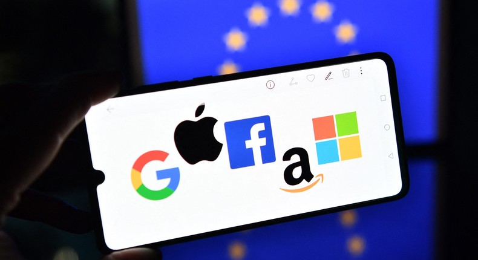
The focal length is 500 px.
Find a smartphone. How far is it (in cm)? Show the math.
Position in the image: (245, 149)
Opposite edges: (95, 185), (400, 120)
Size in pixels = √((400 − 95)² + (185 − 120)²) = 312 px
Actual size ≈ 15.6 cm
Distance from the camera = focal length × actual size / size in pixels = 500 × 15.6 / 312 = 25.0 cm
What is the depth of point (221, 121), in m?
0.248
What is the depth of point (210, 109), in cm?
24.8
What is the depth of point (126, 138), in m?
0.244
